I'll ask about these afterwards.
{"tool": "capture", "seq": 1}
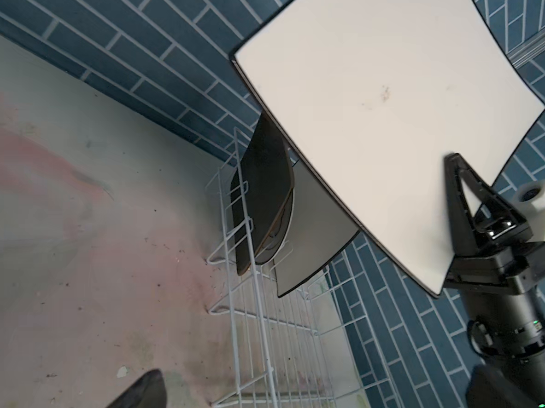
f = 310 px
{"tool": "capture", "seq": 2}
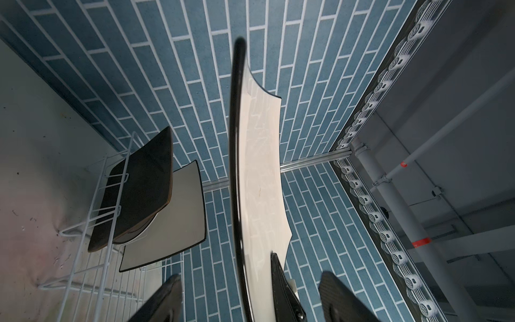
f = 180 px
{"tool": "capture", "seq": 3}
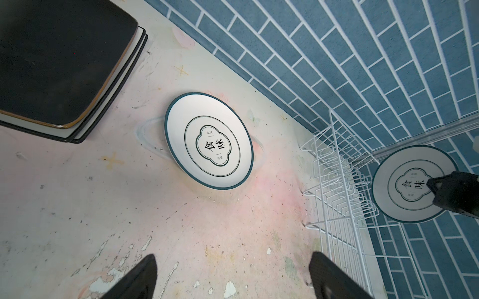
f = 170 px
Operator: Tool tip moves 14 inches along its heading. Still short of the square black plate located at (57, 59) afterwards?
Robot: No
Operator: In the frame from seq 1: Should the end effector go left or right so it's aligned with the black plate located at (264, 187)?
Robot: Left
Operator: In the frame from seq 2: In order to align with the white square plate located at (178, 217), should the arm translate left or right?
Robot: Left
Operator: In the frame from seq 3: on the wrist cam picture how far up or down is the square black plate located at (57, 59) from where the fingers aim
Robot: Up 4.0 inches
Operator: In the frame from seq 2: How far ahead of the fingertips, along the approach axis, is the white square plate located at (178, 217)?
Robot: 11.1 inches
